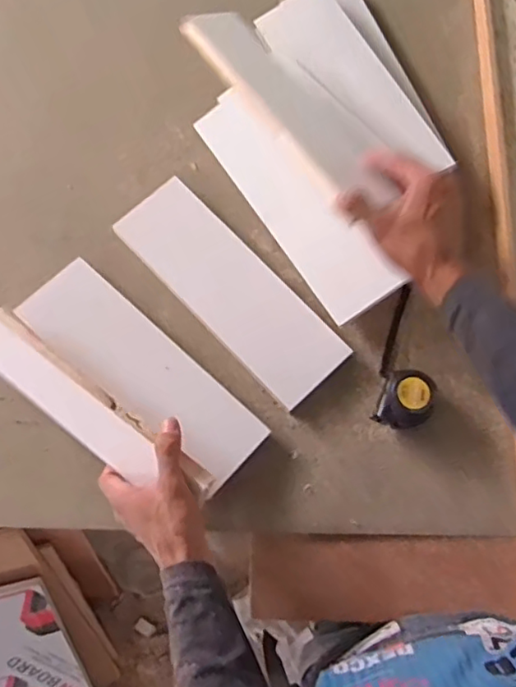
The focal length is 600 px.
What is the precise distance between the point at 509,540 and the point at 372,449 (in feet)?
0.553

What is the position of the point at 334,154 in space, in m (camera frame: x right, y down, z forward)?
(0.074, -0.185, 0.593)

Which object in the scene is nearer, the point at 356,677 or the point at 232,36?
the point at 356,677

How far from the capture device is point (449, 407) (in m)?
0.672

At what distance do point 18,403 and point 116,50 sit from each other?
0.487 meters

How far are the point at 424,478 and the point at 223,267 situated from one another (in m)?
0.327

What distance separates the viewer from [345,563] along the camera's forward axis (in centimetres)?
63.0

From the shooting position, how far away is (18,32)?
2.612 feet

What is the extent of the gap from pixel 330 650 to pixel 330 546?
0.391 feet

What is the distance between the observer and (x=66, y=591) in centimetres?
111.7

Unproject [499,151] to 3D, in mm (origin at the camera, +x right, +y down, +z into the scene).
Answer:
(293, -233, 743)

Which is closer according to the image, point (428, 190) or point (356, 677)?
point (356, 677)

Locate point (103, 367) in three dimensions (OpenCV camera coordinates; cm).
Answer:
(-17.2, 2.7, 65.6)

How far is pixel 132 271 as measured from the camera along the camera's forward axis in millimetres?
703

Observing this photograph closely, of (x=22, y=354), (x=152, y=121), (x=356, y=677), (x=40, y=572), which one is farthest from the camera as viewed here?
(x=40, y=572)

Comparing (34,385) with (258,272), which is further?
(258,272)

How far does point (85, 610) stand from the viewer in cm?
117.7

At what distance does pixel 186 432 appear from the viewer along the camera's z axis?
644 mm

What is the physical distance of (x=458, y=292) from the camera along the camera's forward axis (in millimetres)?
517

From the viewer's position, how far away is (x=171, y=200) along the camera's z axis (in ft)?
2.370

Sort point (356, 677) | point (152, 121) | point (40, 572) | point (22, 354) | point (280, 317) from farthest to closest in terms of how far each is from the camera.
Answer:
point (40, 572) → point (152, 121) → point (280, 317) → point (22, 354) → point (356, 677)

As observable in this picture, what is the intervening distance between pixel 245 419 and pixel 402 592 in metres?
0.244

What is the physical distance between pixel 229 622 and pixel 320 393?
0.269 m
